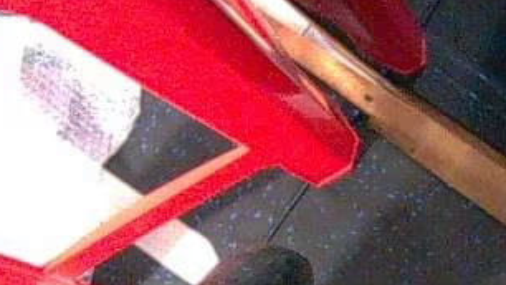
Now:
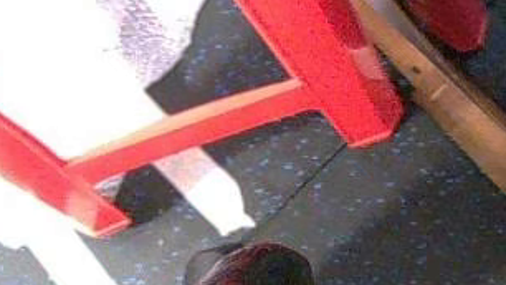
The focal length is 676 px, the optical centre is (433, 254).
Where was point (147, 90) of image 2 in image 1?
[107, 166]
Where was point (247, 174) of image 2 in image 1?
[219, 230]
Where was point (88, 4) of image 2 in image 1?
[33, 91]
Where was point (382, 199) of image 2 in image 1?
[356, 231]
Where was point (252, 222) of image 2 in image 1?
hidden
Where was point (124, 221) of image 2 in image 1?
out of view
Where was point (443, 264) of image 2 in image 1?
[428, 284]
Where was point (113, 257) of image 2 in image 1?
out of view
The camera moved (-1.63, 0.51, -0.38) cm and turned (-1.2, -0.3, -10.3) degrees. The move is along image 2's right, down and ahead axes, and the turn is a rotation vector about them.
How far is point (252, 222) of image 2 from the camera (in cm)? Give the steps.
Match in image 1: hidden, so can't triangulate
Estimated depth ~ 69.8 cm
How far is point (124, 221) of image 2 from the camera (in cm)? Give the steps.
Match in image 1: out of view, so can't triangulate
Estimated depth ~ 72.6 cm
